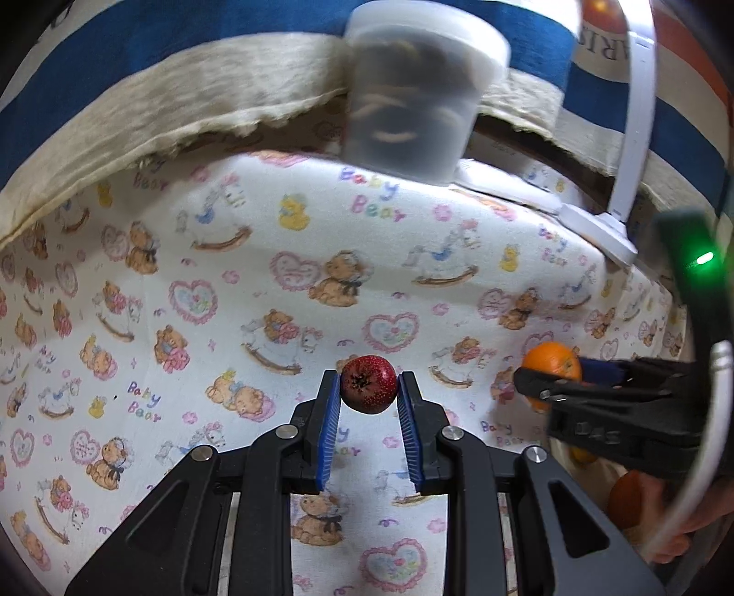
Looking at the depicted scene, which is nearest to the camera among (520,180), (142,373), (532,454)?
(532,454)

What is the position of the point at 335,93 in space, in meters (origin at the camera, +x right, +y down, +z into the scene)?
(-0.019, -0.134, 0.140)

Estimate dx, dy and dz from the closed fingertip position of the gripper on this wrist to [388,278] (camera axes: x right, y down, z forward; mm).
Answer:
(13, -51, 28)

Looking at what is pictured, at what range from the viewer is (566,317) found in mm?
195

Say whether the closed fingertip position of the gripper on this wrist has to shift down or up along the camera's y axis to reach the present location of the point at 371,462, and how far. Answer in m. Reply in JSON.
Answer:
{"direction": "down", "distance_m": 0.061}

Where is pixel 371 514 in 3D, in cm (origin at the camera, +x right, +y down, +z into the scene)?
(0.3, 11.5, 12.5)

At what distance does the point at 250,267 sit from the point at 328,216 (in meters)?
0.053

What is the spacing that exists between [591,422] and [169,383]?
0.245 meters

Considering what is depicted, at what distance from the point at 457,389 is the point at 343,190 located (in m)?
0.166

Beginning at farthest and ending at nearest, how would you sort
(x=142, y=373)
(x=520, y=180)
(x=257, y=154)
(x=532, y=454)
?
(x=520, y=180) > (x=142, y=373) > (x=257, y=154) > (x=532, y=454)

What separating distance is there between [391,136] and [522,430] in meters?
0.233

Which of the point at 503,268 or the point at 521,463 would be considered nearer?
the point at 521,463

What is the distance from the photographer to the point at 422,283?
163mm

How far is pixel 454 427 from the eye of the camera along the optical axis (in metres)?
0.079

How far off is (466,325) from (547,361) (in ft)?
0.209

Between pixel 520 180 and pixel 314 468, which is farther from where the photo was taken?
pixel 520 180

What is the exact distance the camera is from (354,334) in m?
0.178

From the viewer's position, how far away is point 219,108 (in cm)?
9.1

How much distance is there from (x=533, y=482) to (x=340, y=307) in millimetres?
135

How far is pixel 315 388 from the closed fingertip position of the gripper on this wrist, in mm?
67

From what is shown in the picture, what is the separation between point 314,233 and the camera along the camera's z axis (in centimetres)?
14.1

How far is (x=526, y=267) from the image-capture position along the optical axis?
0.166 meters

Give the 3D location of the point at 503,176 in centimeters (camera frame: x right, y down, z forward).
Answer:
(10.8, -10.1, 18.5)

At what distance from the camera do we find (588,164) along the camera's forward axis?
21.0 centimetres

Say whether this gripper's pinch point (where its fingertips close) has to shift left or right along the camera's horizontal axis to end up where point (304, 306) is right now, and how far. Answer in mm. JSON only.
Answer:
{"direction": "left", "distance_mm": 36}

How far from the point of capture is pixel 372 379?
0.114m

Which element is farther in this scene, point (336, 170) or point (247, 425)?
point (247, 425)
